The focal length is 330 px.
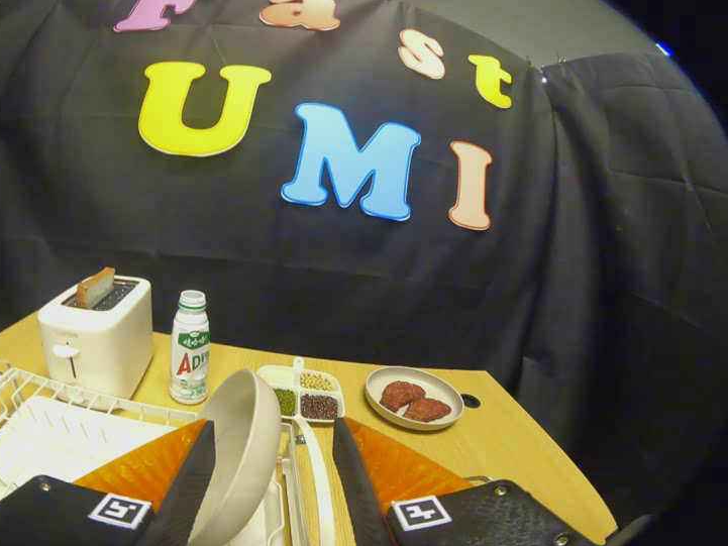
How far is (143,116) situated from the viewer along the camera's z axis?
59.0cm

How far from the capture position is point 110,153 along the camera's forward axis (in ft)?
1.886

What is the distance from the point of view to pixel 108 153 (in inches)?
22.53

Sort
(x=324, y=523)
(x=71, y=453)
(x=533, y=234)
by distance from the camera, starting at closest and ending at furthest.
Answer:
(x=324, y=523) → (x=71, y=453) → (x=533, y=234)

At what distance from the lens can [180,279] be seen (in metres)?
0.711

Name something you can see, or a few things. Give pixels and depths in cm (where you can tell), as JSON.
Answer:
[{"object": "small bottle", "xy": [190, 347], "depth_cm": 38.7}, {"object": "wooden table", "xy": [508, 453], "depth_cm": 48.1}, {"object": "pale beige plate", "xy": [241, 458]}, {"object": "white toaster", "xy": [97, 335], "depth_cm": 29.5}, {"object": "white wire dish rack", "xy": [32, 428]}]

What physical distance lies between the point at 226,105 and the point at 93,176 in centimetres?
38.8

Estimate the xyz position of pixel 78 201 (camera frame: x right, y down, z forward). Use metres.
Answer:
(-0.669, -0.223, 0.562)

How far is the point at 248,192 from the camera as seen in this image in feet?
2.424

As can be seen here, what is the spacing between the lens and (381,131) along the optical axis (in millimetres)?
832

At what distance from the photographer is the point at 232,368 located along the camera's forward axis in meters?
0.546

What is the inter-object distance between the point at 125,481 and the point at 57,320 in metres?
0.361

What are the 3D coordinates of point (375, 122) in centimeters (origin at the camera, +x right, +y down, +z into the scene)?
(5.4, -46.8, 82.2)

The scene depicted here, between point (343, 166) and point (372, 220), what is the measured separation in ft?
0.584

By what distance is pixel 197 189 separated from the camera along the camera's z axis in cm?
69.0

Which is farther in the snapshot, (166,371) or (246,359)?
(246,359)

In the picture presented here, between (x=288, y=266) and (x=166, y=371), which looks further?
(x=288, y=266)

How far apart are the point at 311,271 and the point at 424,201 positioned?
393 mm
